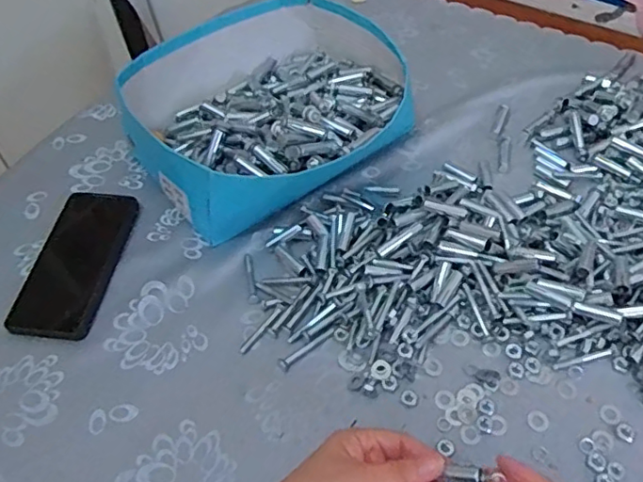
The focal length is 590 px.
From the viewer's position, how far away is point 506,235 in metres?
0.543

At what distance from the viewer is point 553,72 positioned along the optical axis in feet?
2.424

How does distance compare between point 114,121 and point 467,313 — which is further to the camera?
point 114,121

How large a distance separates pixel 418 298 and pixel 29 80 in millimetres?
1087

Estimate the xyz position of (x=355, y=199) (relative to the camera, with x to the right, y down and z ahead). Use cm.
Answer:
(3.5, -4.4, 61.5)

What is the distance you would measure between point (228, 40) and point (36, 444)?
0.485 meters

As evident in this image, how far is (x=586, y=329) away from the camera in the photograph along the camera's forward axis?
19.84 inches

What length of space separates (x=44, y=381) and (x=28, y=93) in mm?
955

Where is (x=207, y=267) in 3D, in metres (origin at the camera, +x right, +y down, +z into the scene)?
(-0.112, 0.026, 0.580)

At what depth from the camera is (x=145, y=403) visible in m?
0.496

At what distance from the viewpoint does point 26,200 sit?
25.20 inches

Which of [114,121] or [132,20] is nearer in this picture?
[114,121]

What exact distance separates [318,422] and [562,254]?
0.267m

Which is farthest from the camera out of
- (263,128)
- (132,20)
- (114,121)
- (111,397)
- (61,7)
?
(132,20)

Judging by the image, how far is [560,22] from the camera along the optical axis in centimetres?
84.9

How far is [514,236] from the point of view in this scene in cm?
54.7

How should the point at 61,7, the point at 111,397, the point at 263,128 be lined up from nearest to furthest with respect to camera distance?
the point at 111,397, the point at 263,128, the point at 61,7

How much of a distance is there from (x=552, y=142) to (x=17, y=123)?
3.650 feet

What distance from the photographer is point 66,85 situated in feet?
4.334

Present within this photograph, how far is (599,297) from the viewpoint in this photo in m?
0.509

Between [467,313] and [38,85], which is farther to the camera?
[38,85]

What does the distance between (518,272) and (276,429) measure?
25.0 centimetres

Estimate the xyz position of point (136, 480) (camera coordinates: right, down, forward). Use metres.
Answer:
(-0.142, 0.184, 0.455)
